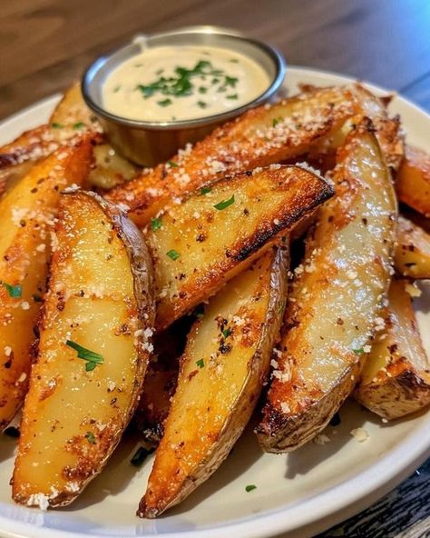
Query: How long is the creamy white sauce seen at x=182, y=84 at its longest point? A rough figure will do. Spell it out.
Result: Two inches
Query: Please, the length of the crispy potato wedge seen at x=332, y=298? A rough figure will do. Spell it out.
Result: Three inches
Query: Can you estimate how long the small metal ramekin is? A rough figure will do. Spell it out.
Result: Two inches
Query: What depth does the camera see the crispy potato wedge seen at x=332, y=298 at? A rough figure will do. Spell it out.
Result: Nine inches
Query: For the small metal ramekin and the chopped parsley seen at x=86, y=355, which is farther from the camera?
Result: The small metal ramekin
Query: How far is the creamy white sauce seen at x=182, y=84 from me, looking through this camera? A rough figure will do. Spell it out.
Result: Twelve inches
